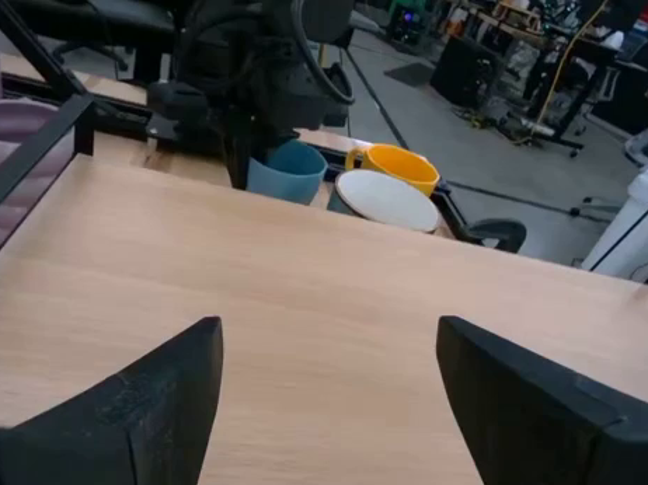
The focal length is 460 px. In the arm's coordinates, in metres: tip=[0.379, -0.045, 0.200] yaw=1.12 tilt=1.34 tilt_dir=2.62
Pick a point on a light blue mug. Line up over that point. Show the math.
Light blue mug: pixel (285, 180)
Spot straight below the gripper: (265, 479)
Error right in the image ≈ 0.011 m
Error up in the image ≈ 0.298 m
Image right, in the arm's axes = (cos(yaw), sin(yaw)) = (cos(1.12), sin(1.12)) = (0.436, 0.900)
Image up, in the arm's axes = (-sin(yaw), cos(yaw)) = (-0.900, 0.436)
Move = error right × image right + error up × image up = 0.011 × (0.436, 0.900) + 0.298 × (-0.900, 0.436) = (-0.263, 0.140) m
Goal = tip + move = (0.379, -0.045) + (-0.263, 0.140) = (0.116, 0.095) m
Distance to move = √((-0.263)² + 0.140²) = 0.298 m
Already lined up (within 0.02 m)? 0.298 ≥ 0.02, so no
